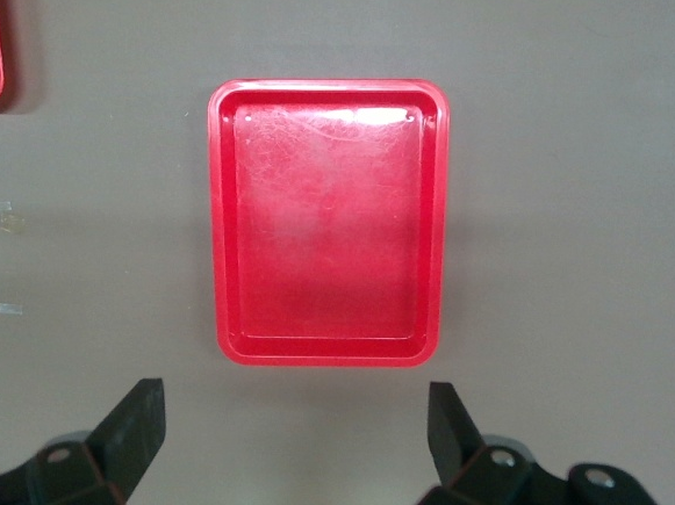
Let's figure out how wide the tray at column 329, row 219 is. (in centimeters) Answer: I'd estimate 26.4 centimeters.
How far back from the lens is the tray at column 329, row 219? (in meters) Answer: I'd estimate 0.536 meters.
